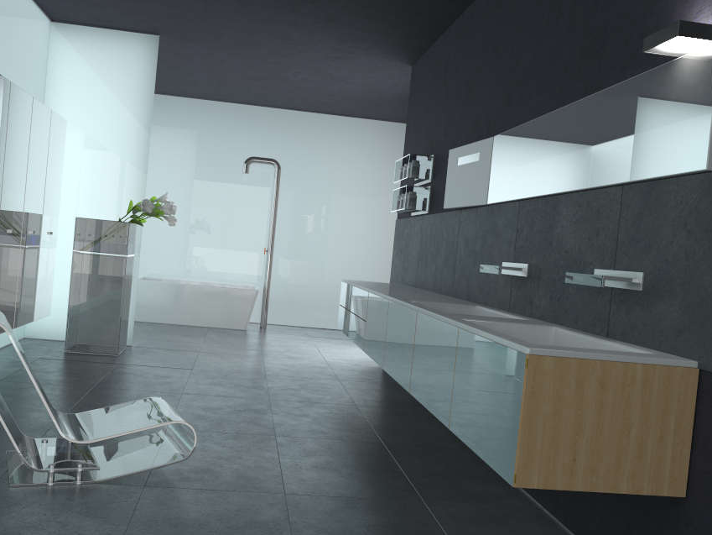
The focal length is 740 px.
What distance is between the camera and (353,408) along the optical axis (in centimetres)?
668

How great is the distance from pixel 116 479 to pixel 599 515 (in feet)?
8.42

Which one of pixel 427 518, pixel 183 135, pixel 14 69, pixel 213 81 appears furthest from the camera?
pixel 183 135

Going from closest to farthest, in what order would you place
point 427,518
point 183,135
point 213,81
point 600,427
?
point 600,427
point 427,518
point 213,81
point 183,135

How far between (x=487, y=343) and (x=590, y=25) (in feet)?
7.06

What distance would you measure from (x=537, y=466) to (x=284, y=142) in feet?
34.8

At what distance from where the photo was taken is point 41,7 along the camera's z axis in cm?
821

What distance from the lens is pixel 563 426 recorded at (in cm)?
298

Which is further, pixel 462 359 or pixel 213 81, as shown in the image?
pixel 213 81

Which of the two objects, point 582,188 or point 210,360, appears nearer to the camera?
point 582,188

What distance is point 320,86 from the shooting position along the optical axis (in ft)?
35.9

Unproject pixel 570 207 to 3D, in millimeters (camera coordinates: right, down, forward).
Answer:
(1251, -352, 4377)

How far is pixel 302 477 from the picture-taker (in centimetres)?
452

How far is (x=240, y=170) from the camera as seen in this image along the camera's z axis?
12.9 meters

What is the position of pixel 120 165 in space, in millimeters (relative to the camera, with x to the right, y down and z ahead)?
(-2838, -1232, 8882)

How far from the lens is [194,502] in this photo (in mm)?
3895

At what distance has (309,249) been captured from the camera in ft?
43.0

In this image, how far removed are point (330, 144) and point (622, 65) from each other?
9.39m

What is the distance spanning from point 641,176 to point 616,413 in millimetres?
1212

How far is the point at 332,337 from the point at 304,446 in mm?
6823

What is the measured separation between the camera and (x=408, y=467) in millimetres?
4976

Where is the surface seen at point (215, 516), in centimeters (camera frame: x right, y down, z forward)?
(-71, 126, 374)

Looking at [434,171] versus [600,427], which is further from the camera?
[434,171]
